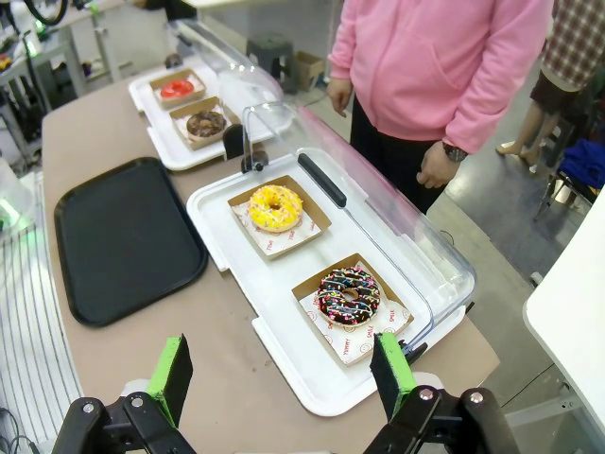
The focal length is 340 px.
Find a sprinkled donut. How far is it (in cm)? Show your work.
Pixel: (352, 281)
Edges: (317, 296), (379, 296)
Apparent span = 379 - 317 = 62 px
Real span ≈ 9.3 cm
Distance = focal length × real span / apparent span = 340 × 9.3 / 62 = 51.0 cm
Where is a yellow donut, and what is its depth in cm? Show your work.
Pixel: (276, 207)
Edges: (250, 209), (302, 209)
Apparent span = 302 - 250 = 52 px
Real span ≈ 9.0 cm
Distance = focal length × real span / apparent span = 340 × 9.0 / 52 = 58.8 cm
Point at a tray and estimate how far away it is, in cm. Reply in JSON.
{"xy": [130, 246], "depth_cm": 56.7}
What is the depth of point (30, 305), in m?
0.609
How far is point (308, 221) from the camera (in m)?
0.605
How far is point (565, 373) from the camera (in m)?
0.458
